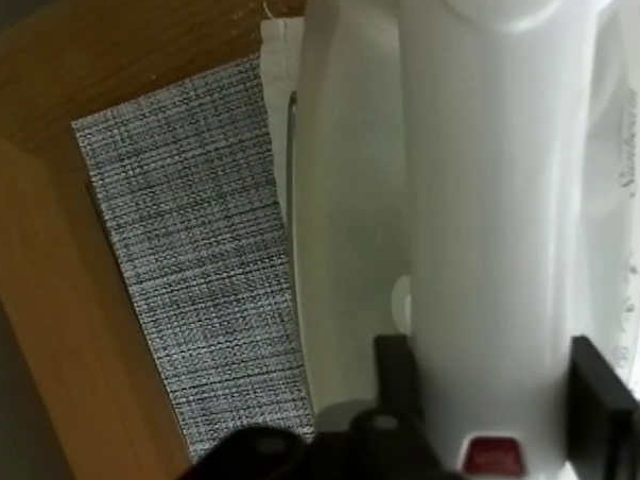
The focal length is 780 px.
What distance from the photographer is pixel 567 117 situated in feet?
0.47

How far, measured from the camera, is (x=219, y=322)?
0.37m

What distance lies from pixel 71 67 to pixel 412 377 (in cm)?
29.1

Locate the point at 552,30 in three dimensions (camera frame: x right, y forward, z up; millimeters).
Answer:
(41, 137, 37)

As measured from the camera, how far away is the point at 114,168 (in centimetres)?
37.9

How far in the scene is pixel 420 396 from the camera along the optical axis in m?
0.14

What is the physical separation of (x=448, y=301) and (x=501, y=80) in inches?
1.63

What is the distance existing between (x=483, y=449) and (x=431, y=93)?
0.226ft

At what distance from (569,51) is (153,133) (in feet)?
0.85

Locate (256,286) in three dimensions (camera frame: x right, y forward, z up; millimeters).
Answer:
(-30, 363, -22)

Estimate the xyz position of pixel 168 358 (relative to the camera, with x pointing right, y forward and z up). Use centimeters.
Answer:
(-7.6, 39.0, -6.0)

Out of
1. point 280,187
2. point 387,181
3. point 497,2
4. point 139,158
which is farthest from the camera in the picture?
point 139,158

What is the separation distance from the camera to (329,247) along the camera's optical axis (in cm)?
19.5

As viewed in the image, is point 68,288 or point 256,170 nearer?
point 256,170

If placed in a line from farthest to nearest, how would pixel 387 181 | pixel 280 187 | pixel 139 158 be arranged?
pixel 139 158, pixel 280 187, pixel 387 181

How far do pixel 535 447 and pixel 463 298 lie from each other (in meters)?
0.03

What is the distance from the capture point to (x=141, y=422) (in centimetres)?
40.6

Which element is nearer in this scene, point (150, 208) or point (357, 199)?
point (357, 199)

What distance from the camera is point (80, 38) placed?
375mm

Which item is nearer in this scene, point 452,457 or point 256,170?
point 452,457

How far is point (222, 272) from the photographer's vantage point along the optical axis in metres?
0.37

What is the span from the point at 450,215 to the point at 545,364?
34mm

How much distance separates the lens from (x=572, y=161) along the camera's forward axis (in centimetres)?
14.4
